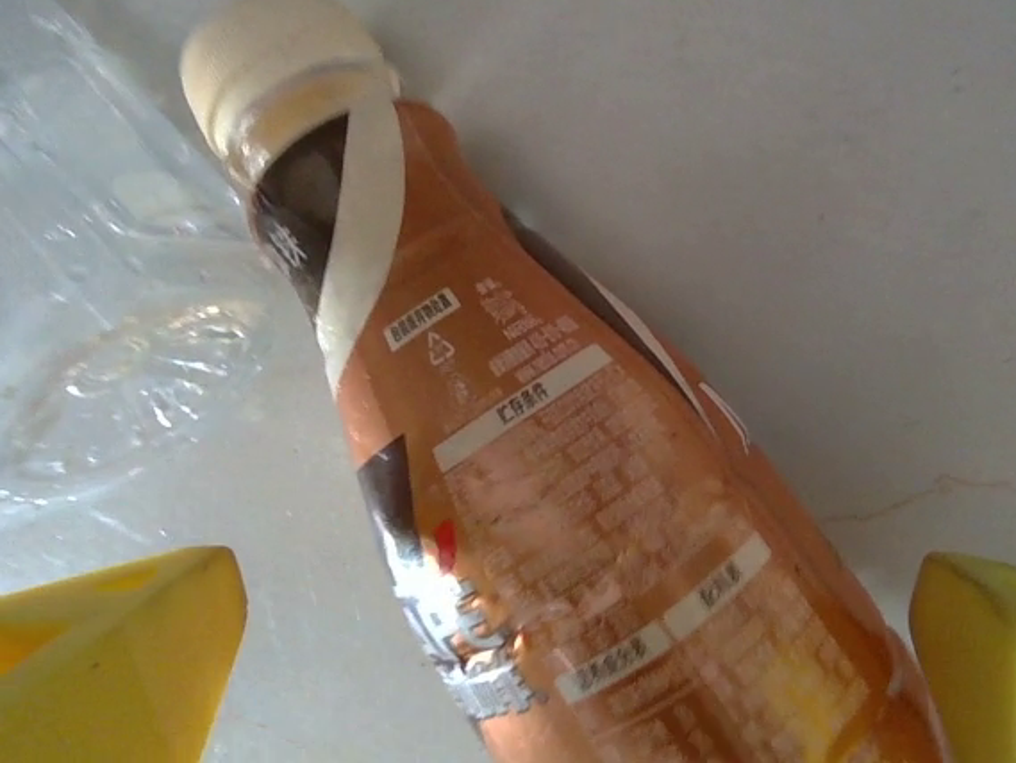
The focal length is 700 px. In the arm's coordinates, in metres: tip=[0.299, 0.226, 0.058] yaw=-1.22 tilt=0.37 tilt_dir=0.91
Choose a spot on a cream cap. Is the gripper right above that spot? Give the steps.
Cream cap: at (277, 63)
Where the gripper would land: (577, 585)
Offset right in the image ≈ -0.051 m
Offset up in the image ≈ 0.073 m
Image right, in the arm's axes = (cos(yaw), sin(yaw)) = (cos(-1.22), sin(-1.22)) = (0.344, -0.939)
Image up, in the arm's axes = (-sin(yaw), cos(yaw)) = (0.939, 0.344)
Move = offset right * image right + offset up * image up = -0.051 * (0.344, -0.939) + 0.073 * (0.939, 0.344) = (0.051, 0.073) m
Goal = tip + move = (0.299, 0.226) + (0.051, 0.073) = (0.350, 0.299) m
Distance to move = sqrt(0.051^2 + 0.073^2) = 0.089 m
Lined up (within 0.02 m)? 0.089 >= 0.02, so no
